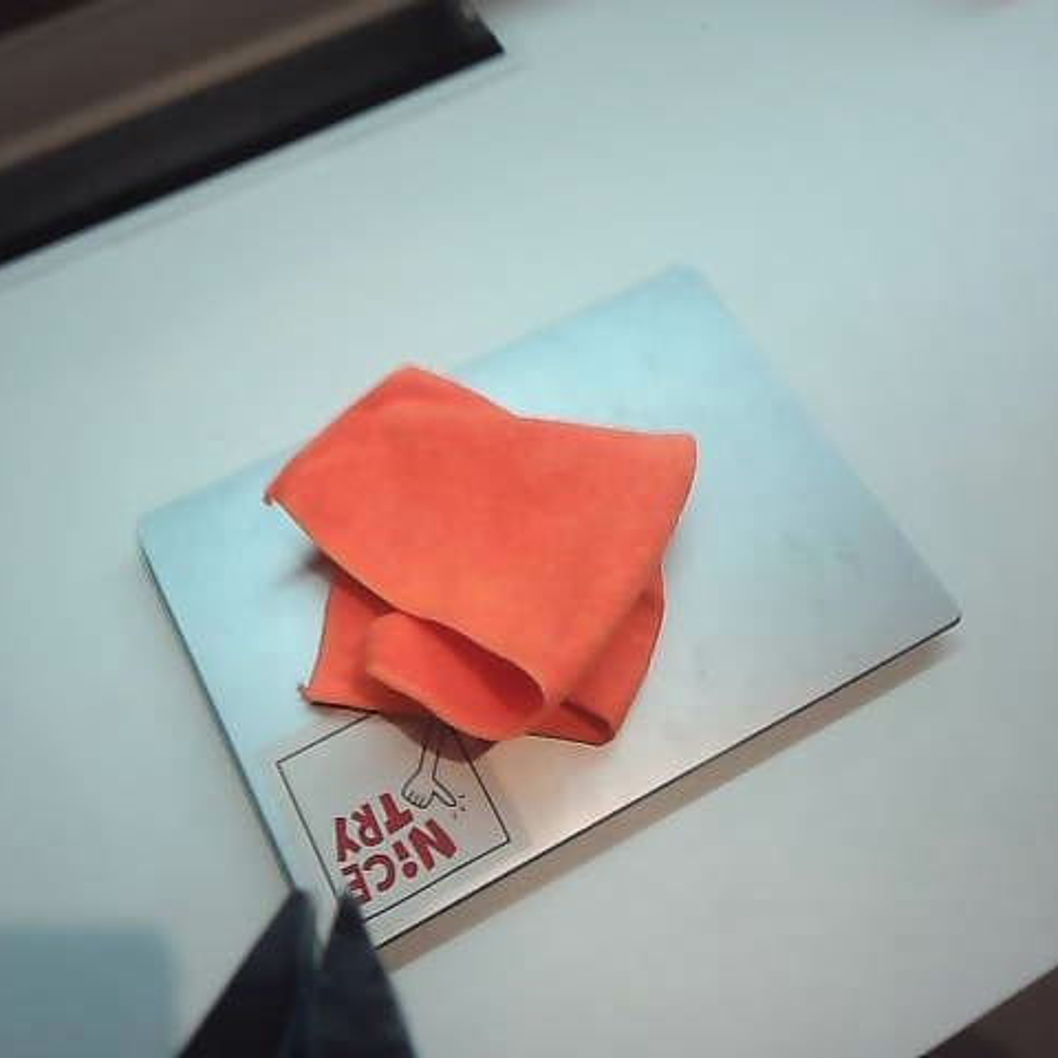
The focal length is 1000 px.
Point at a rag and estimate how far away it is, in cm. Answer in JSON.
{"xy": [501, 554], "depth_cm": 43.7}
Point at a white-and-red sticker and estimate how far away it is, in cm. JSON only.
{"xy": [397, 818], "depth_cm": 43.7}
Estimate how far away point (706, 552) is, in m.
0.481
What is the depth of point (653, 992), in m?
0.421
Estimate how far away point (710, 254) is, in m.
0.572
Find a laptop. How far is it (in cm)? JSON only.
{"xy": [776, 554], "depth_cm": 47.9}
